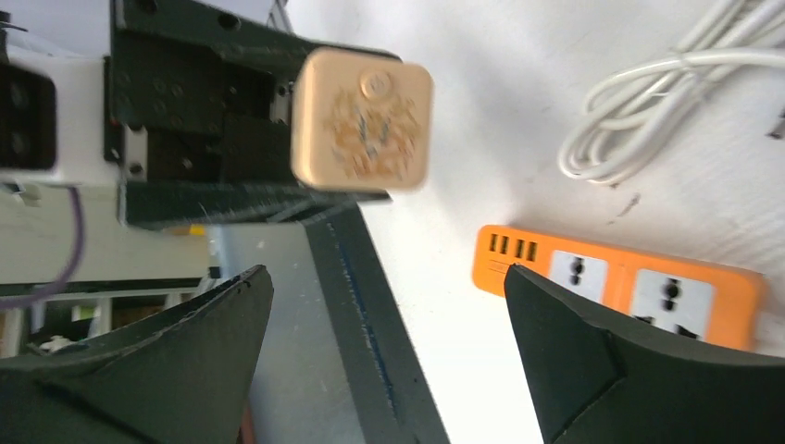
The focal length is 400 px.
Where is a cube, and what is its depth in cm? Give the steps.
Location: (363, 121)
Endpoints: (355, 191), (366, 54)
Apparent span = √((366 - 355)² + (191 - 54)²) = 137 px
Real span ≈ 5.6 cm
Depth = focal length · real span / apparent span = 400 · 5.6 / 137 = 16.4 cm
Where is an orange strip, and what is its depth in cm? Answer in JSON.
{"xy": [629, 282], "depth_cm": 21.7}
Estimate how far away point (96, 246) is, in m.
2.662
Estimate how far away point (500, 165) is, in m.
0.324
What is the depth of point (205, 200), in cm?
18.4
